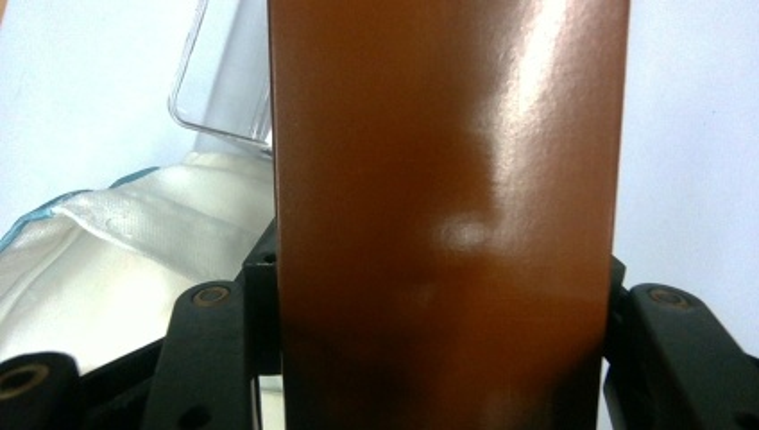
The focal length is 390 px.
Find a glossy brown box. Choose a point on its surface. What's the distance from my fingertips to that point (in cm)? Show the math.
Where the fingertips would meet: at (414, 222), depth ≈ 11.2 cm
Glossy brown box: at (448, 196), depth ≈ 6.6 cm
Forward = object depth - fingertip depth = 6.6 - 11.2 = -4.6 cm
Right of the fingertips ≈ 0.2 cm
Down from the fingertips ≈ -0.5 cm
Distance = sqrt(forward^2 + right^2 + down^2) = sqrt((-4.6)^2 + 0.2^2 + (-0.5)^2) = 4.6 cm
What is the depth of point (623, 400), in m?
0.070
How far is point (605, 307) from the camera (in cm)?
7.0
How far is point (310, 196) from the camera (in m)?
0.068
